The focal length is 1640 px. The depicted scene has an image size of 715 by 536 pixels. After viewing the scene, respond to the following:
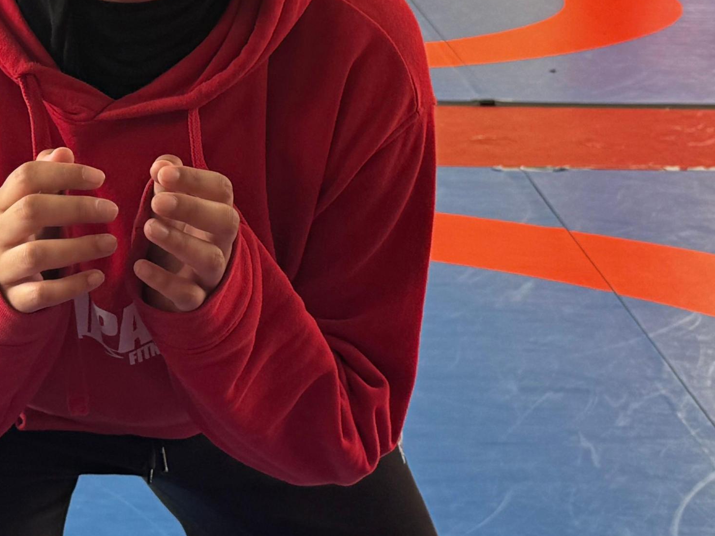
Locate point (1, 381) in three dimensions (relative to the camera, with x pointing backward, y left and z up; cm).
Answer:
(-145, 32, -10)

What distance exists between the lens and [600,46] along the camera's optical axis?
6.76m

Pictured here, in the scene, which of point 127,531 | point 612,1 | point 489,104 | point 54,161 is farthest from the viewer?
point 612,1

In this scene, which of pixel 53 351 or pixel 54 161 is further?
pixel 53 351

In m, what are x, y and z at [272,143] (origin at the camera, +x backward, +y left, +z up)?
(-1.65, 0.09, 0.13)

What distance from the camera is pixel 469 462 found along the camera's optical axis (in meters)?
2.97

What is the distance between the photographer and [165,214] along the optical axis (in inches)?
51.2

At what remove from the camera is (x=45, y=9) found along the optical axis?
5.08ft

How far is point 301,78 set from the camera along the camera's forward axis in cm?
164

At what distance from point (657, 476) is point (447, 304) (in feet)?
3.02

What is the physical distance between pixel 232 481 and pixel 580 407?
5.22 feet

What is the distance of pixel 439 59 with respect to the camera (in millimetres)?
6344

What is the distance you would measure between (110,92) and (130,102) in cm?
4

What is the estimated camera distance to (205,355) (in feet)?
4.73

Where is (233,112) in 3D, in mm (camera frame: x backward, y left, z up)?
(-1609, 123, 153)

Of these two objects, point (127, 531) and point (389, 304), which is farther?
point (127, 531)

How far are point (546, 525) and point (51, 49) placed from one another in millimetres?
1488

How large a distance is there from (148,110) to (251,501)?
0.44 metres

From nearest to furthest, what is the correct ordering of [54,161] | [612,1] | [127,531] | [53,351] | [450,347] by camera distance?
[54,161] < [53,351] < [127,531] < [450,347] < [612,1]

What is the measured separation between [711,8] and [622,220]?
11.9ft

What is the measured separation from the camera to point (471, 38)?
6.76 m

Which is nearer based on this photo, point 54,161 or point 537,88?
point 54,161

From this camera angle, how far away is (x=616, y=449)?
305 cm
